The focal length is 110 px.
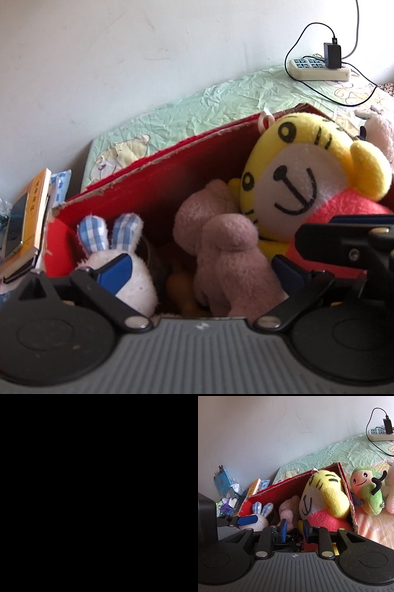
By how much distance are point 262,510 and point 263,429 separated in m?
0.50

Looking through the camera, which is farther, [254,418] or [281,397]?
[254,418]

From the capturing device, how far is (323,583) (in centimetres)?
3.6

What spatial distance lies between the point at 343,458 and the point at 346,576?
476 millimetres

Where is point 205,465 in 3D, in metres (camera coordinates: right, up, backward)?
(-0.857, 0.269, -0.784)

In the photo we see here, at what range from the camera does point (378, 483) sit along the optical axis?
190 millimetres

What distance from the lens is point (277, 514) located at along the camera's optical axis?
1.080ft

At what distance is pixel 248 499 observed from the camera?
33.6 cm

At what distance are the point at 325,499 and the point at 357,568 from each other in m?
0.12

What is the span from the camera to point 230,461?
0.74 metres

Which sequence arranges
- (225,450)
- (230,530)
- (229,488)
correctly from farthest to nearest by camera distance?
(229,488) → (225,450) → (230,530)

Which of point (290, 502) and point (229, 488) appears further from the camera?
point (229, 488)

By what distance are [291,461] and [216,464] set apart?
0.67m

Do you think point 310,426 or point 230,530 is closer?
point 230,530

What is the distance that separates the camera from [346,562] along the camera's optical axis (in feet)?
0.15

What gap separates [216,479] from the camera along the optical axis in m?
0.84

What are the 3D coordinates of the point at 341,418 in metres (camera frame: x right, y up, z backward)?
(0.237, 0.398, -0.459)

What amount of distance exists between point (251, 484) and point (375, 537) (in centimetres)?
71.5

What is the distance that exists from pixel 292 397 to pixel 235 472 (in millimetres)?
692

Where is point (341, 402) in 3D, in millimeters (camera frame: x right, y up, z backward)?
(232, 464, -394)

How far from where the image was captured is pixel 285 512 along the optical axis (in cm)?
22.7

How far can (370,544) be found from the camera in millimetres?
57

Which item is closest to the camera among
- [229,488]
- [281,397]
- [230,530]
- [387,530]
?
[230,530]
